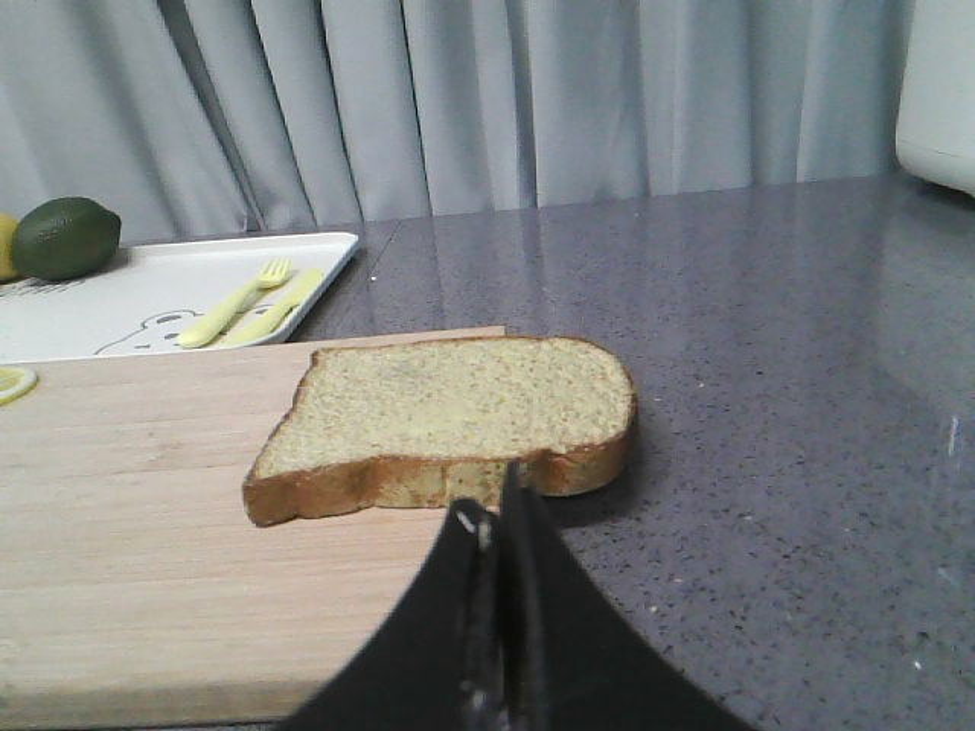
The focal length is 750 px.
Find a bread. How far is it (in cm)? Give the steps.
Position in the image: (457, 421)
Edge pixels: (268, 439), (635, 405)
Size in pixels = √((635 − 268)² + (439 − 405)²) = 369 px
Real size ≈ 14.1 cm
Depth = focal length × real size / size in pixels = 750 × 14.1 / 369 = 28.7 cm
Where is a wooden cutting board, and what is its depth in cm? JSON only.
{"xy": [137, 520], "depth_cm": 27.4}
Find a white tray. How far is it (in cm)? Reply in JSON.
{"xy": [105, 297], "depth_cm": 59.2}
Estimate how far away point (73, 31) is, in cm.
70.7
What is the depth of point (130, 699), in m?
0.205
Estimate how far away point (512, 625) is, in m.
0.093
